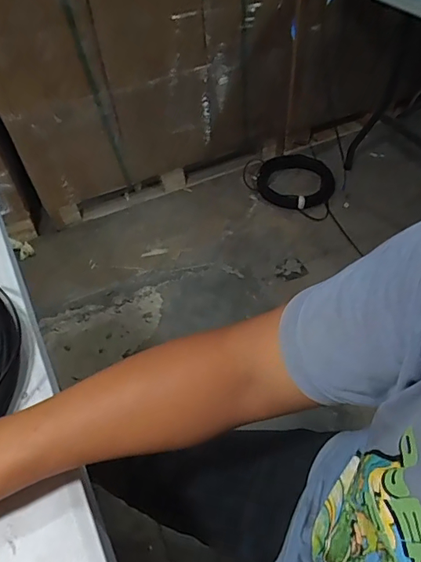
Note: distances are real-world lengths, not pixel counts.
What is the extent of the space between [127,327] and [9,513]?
103.8cm

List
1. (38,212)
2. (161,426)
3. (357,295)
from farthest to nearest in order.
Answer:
(38,212) > (161,426) > (357,295)

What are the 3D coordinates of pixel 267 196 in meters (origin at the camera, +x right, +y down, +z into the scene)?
(0.220, -0.325, 1.747)

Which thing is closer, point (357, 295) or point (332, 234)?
point (357, 295)

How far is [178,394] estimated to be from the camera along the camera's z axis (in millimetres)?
368

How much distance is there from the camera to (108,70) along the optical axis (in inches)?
55.78

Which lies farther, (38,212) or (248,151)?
(248,151)

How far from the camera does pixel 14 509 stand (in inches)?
15.38

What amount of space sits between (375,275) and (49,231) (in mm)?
1619

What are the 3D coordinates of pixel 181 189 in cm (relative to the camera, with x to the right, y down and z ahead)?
(-11.7, -37.2, 185.2)

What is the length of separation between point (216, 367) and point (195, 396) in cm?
2.9

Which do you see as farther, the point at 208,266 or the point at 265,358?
the point at 208,266

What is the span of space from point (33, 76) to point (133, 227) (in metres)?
0.59

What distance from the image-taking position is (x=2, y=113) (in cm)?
137.4

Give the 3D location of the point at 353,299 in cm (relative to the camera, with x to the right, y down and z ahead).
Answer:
(9.6, 1.3, 30.5)

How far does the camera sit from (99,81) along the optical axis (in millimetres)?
1411

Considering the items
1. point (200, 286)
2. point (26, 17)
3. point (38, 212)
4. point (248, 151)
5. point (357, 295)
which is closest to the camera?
point (357, 295)

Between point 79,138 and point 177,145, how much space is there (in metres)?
0.39

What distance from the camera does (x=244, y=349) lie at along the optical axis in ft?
1.22

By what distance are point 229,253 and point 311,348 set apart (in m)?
1.27

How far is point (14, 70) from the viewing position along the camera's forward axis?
1296 millimetres

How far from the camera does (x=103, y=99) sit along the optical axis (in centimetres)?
144.4

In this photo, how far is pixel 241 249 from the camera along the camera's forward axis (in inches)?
62.23
